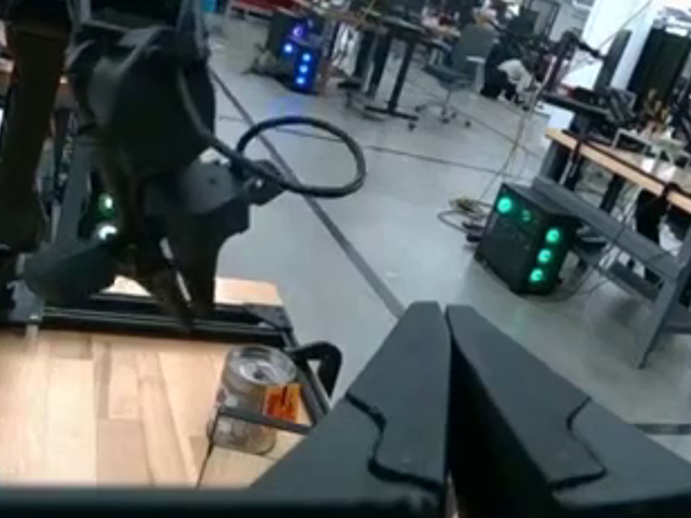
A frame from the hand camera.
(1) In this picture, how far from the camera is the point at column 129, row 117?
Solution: 44.6 cm
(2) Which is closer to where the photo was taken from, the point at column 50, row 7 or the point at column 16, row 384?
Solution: The point at column 50, row 7
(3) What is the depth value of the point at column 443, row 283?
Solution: 365.0 cm
